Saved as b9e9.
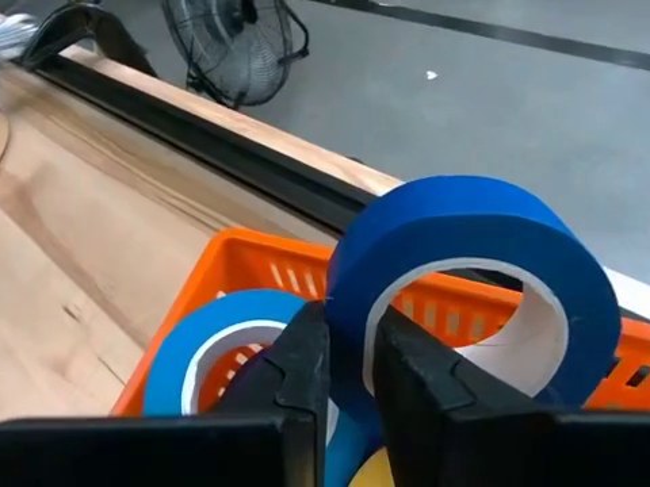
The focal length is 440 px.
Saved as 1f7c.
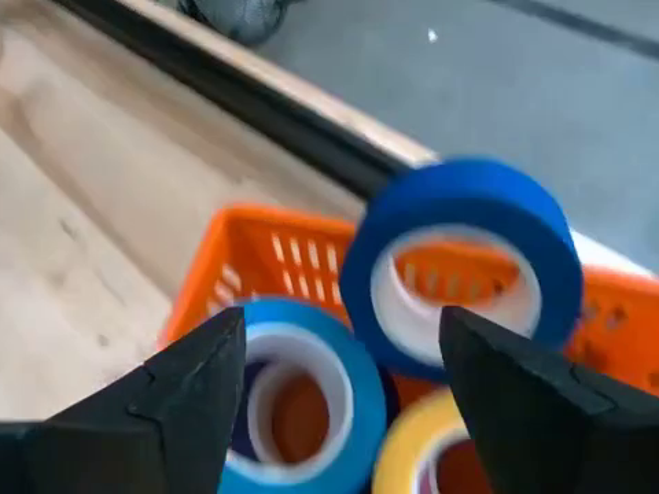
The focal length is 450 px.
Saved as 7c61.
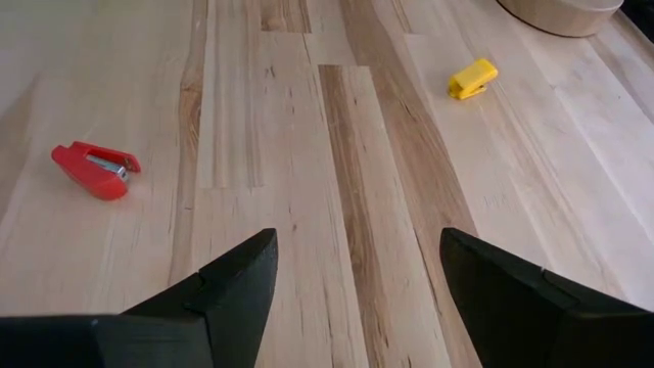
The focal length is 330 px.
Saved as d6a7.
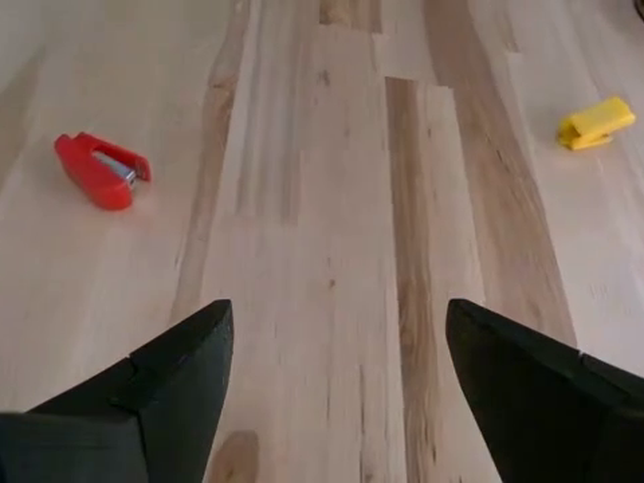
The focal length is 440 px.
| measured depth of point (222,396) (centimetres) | 9.4 |
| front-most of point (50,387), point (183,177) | point (50,387) |
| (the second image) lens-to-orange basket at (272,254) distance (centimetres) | 16.0 |
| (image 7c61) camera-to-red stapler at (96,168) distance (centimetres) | 17.8 |
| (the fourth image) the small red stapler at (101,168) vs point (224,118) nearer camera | small red stapler at (101,168) |
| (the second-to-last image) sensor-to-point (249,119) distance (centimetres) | 23.3 |
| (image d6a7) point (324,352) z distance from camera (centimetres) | 18.2 |
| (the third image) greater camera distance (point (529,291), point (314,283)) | point (314,283) |
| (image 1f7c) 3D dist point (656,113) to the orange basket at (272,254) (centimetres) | 143.6 |
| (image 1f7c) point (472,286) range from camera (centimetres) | 14.6 |
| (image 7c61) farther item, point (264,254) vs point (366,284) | point (366,284) |
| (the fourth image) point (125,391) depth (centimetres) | 6.2 |
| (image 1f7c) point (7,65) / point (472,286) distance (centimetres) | 35.4 |
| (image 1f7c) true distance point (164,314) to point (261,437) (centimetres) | 9.1 |
